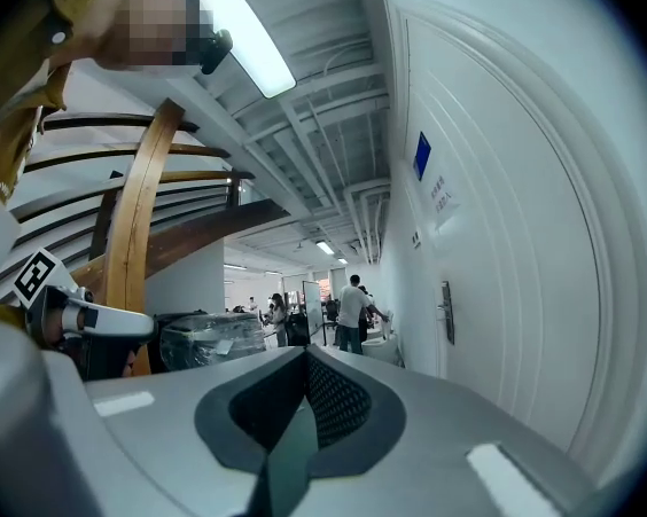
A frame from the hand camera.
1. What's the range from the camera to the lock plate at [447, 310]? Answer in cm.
81 centimeters
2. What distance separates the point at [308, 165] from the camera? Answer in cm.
150 centimeters
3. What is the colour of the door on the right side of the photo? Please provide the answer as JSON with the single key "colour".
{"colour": "white"}
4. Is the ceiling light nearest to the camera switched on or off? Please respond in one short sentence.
The nearest ceiling light is switched on.
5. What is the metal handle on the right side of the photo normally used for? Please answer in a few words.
Opening and closing the door
